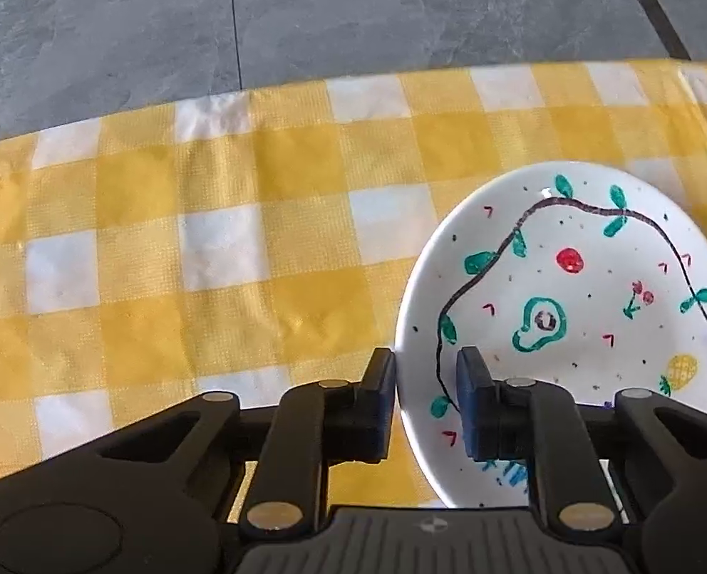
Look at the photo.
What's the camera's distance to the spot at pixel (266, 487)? Estimated at 7.2 cm.
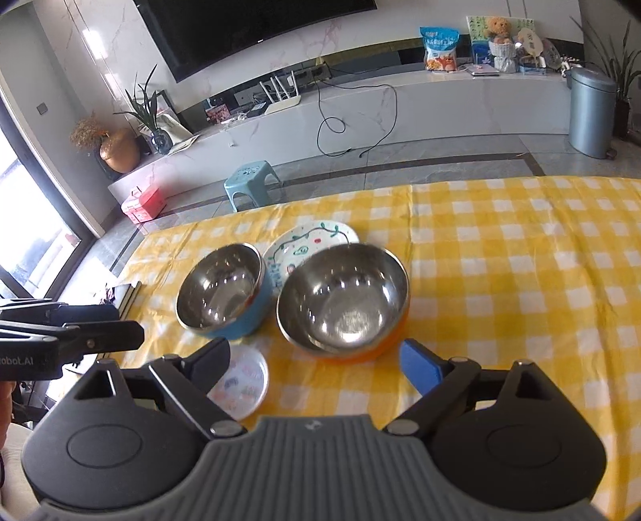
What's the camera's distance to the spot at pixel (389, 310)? Estimated at 28.0 cm.
